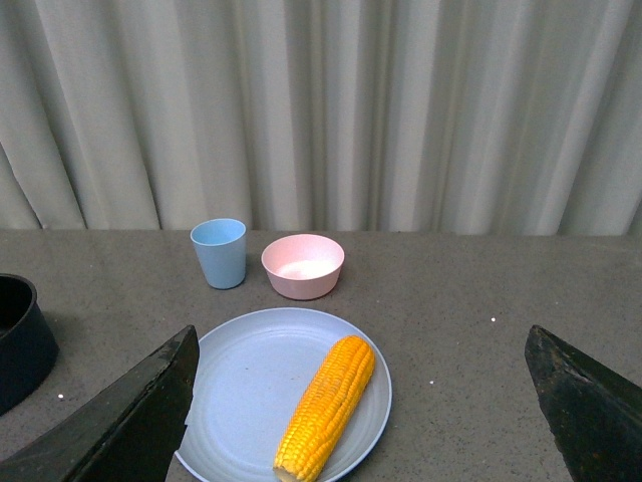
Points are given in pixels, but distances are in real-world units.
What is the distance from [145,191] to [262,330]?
1.275 feet

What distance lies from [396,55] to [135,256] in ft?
1.75

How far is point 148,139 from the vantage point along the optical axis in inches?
26.41

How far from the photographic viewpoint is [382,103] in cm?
65.7

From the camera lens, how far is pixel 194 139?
2.128 ft

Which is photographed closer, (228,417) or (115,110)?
(228,417)

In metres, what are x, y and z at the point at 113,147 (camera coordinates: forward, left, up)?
(0.657, 0.344, 0.164)

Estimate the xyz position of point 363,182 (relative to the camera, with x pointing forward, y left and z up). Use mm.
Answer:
(707, -74, 112)

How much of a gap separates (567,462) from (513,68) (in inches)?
24.90

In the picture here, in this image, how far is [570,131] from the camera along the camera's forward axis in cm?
62.5

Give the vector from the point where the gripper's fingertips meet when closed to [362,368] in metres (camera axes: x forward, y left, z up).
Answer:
(0.296, -0.033, -0.099)

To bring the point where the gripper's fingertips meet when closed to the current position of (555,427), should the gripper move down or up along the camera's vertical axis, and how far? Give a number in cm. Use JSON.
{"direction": "down", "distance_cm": 1.8}

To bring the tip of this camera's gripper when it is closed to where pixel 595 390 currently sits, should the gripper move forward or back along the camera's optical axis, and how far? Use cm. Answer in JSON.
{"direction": "back", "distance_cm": 2.3}

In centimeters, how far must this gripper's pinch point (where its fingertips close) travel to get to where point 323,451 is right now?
27.4

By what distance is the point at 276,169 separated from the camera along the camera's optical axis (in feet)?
2.25

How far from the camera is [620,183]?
67.1 centimetres

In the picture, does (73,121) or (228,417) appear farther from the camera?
(73,121)

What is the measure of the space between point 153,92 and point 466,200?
55.2 centimetres

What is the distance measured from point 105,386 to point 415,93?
0.58 meters

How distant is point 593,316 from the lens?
52.6cm

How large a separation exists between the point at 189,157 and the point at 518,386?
0.58m

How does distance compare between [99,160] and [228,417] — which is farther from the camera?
[99,160]

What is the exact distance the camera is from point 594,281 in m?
0.59

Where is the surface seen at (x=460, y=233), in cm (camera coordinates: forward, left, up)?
(73.8, -25.7, 2.3)

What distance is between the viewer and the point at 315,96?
2.140ft

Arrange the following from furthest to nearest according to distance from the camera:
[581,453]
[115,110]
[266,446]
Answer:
[115,110]
[266,446]
[581,453]

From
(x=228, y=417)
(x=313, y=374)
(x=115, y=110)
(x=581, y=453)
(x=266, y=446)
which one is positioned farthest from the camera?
(x=115, y=110)
